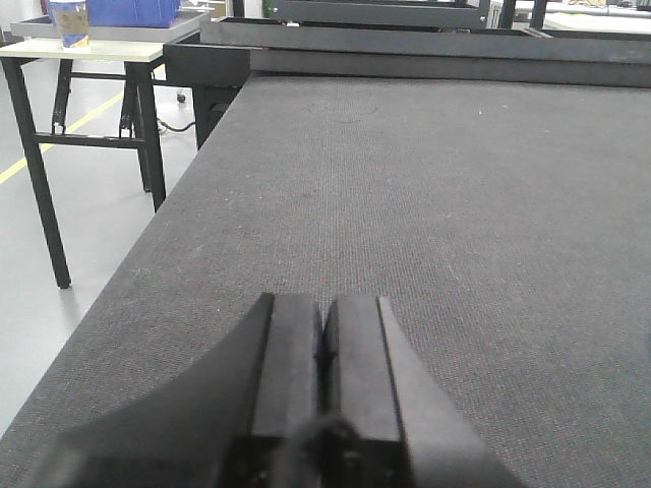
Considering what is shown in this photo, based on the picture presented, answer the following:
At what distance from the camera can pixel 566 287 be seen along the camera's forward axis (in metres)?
0.359

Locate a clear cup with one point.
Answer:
(68, 21)

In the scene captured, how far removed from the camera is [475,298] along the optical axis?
0.341m

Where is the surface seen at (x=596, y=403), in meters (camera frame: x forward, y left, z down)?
(0.263, -0.147, 0.095)

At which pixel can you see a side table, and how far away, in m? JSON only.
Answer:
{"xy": [92, 52], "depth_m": 1.243}

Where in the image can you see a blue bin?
(132, 11)

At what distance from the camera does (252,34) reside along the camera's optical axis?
0.950m

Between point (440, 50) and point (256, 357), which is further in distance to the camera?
point (440, 50)

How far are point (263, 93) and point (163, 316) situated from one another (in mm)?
607

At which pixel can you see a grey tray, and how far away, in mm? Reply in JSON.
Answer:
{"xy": [113, 33], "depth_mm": 1355}

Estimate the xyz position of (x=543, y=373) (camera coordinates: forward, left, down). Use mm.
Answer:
(280, -127, 84)

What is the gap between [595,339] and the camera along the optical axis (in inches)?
12.12

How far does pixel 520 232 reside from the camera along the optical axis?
16.88 inches

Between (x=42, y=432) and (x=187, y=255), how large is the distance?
0.161m

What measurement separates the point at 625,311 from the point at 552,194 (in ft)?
0.631

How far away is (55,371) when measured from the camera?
27.8cm

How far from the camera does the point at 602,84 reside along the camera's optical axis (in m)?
0.950

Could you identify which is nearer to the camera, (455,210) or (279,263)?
(279,263)

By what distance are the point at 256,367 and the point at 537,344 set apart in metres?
0.264

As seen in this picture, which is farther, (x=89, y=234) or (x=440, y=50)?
(x=89, y=234)

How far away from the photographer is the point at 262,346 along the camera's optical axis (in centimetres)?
9.2
